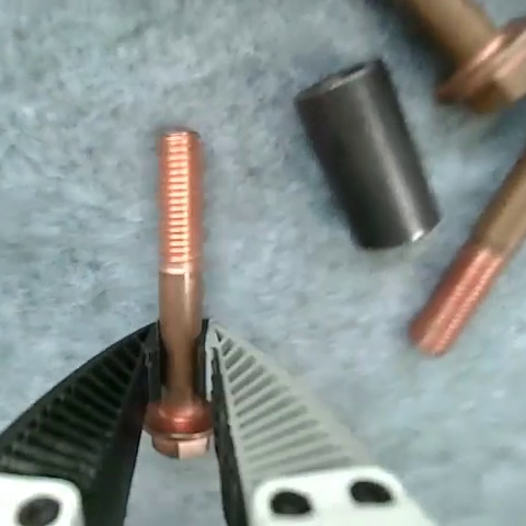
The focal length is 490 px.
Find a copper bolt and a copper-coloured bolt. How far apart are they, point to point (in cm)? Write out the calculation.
Copper bolt: at (515, 207), depth ≈ 10.1 cm
Copper-coloured bolt: at (179, 421), depth ≈ 11.9 cm
Gap in the image plane ≈ 8.5 cm
Depth gap = 11.9 − 10.1 = 1.8 cm
Distance = √(gap in the image plane² + depth gap²) = √(8.5² + 1.8²) = 8.7 cm
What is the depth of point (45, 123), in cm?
10.7
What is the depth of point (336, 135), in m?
0.093
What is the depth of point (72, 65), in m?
0.103
